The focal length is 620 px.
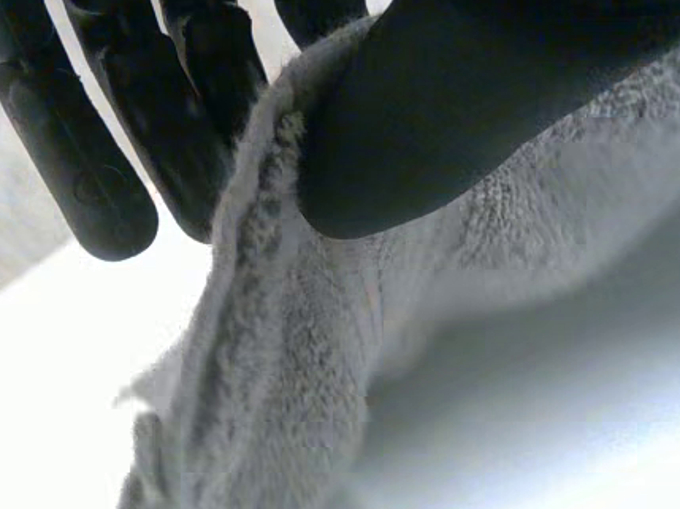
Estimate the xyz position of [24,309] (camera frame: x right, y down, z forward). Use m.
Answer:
(-0.304, 0.054, 0.574)

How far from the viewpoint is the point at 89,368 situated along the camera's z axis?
17.30 inches

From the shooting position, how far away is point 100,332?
0.474 m

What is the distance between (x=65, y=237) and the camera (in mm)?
671

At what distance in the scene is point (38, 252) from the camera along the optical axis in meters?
0.660

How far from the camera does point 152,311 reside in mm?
471

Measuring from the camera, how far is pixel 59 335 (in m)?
0.499

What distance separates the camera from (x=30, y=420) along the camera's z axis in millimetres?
416

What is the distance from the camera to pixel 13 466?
38.4cm

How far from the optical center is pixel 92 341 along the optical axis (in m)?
0.468
